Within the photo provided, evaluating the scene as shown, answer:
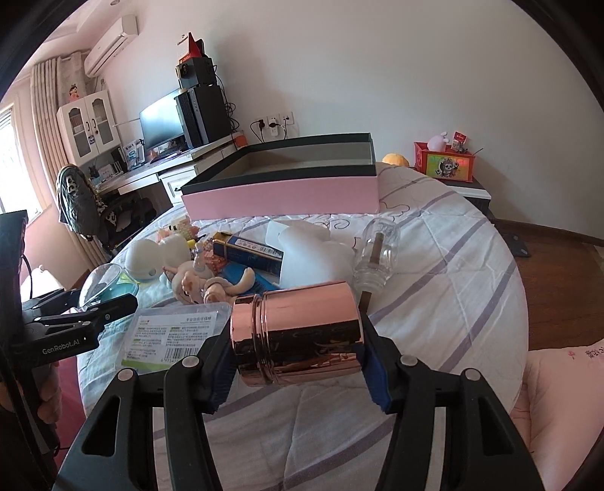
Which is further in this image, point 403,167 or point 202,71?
point 202,71

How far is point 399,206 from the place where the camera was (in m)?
0.261

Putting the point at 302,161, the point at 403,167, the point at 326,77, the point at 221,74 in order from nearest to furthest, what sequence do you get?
the point at 403,167, the point at 302,161, the point at 326,77, the point at 221,74

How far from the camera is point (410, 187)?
0.975 ft

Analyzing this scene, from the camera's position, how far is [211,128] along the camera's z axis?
1.154 m

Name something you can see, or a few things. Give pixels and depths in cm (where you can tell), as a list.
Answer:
- small glass bottle (377, 253)
- rose-gold metal canister (296, 334): 8.6 cm
- white rounded case (313, 257): 14.7 cm

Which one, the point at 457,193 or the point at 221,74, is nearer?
the point at 457,193

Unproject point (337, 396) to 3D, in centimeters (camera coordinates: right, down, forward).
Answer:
(2.2, 7.7, 11.2)

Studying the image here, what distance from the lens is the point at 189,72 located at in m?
0.917

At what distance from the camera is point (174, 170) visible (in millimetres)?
1077

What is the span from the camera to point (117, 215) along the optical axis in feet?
4.583

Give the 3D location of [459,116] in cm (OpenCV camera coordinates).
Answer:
(94.9, -83.1, 92.2)

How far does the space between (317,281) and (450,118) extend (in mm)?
1456

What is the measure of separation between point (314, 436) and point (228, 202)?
28.7 cm

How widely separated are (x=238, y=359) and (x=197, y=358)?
17 millimetres

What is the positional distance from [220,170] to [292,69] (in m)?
1.152

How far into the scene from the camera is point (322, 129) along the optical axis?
125.2 centimetres

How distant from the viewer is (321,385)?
0.120 m
